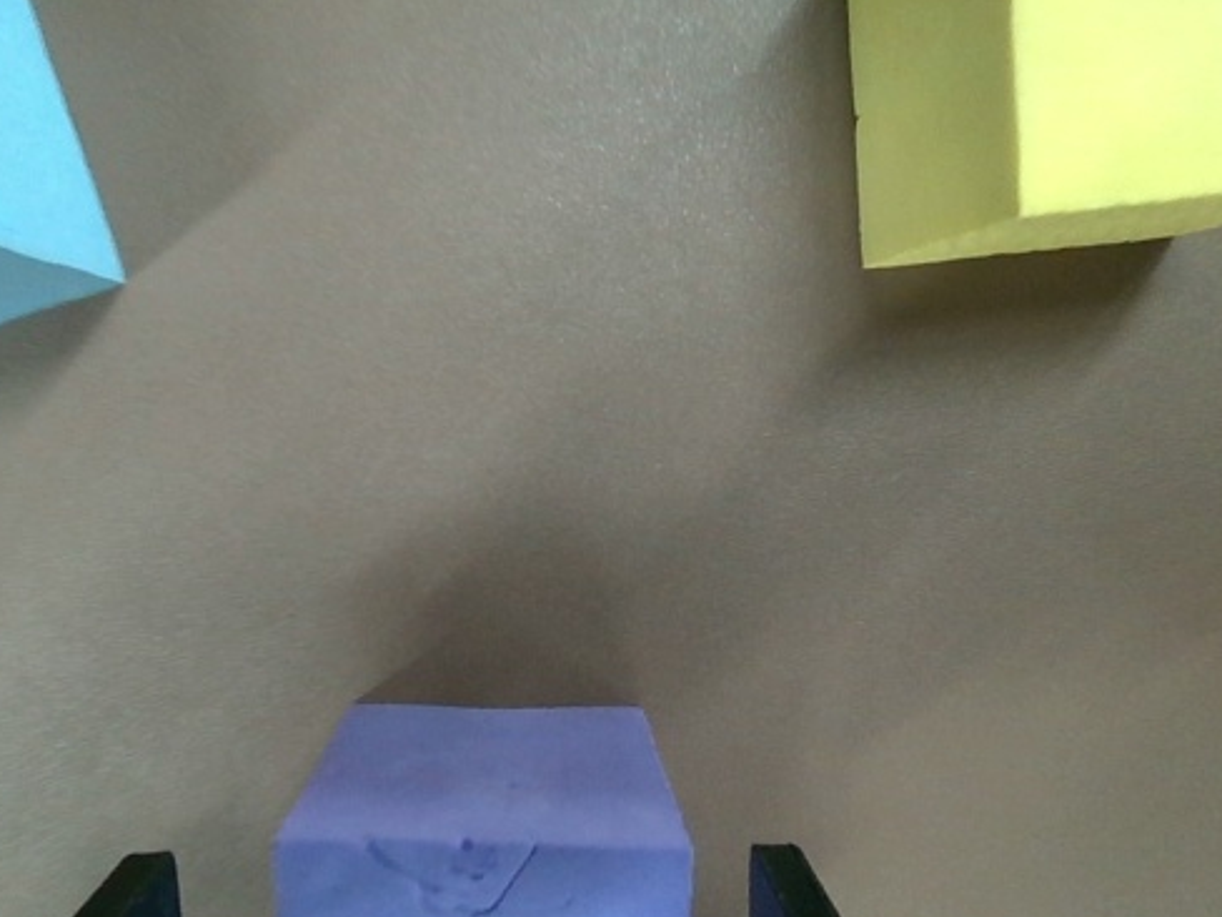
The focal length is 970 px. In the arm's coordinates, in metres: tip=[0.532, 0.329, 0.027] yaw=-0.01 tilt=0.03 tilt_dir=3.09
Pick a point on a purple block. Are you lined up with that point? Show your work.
Purple block: at (482, 865)
Going straight down, the gripper lands at: (465, 865)
Gap right in the image ~ 0.005 m
Gap up in the image ~ 0.012 m
Image right, in the arm's axes = (cos(yaw), sin(yaw)) = (cos(-0.01), sin(-0.01)) = (1.000, -0.010)
Image up, in the arm's axes = (-sin(yaw), cos(yaw)) = (0.010, 1.000)
Move = gap right * image right + gap up * image up = 0.005 * (1.000, -0.010) + 0.012 * (0.010, 1.000) = (0.005, 0.012) m
New position = tip + move = (0.532, 0.329) + (0.005, 0.012) = (0.537, 0.341) m
Distance to move = sqrt(0.005**2 + 0.012**2) = 0.013 m
Lined up (within 0.02 m)? 0.013 < 0.02, so yes
